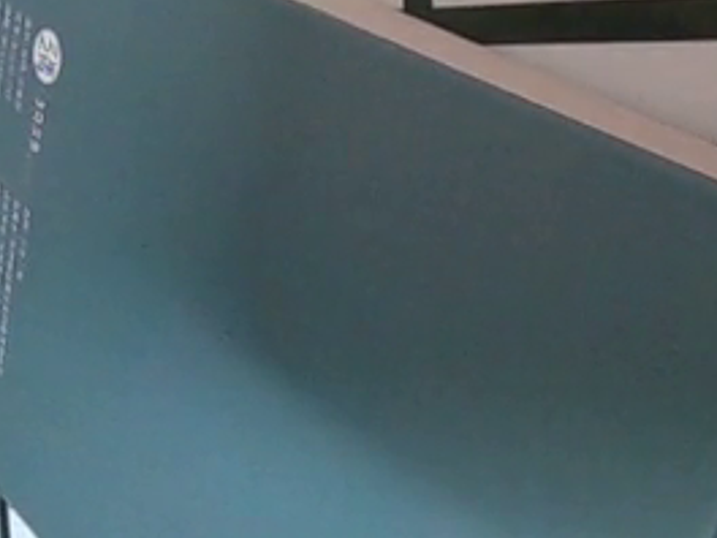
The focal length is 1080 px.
> Can you tell me which is farther away, the surface at (533, 452) or the surface at (44, 31)?
Options: the surface at (533, 452) | the surface at (44, 31)
the surface at (44, 31)
> Can you tell me which is farther away, the surface at (590, 398) or the surface at (107, 28)?
Options: the surface at (107, 28) | the surface at (590, 398)
the surface at (107, 28)
> Please report the distance between the lens and the surface at (628, 324).
Options: 0.056 m | 0.038 m | 0.082 m
0.082 m
> Quick one: depth of the surface at (381, 115)?
Options: 0.097 m | 0.159 m
0.097 m
> Give me the range from the camera to the surface at (392, 172).
Options: 0.097 m | 0.064 m | 0.146 m | 0.043 m
0.097 m
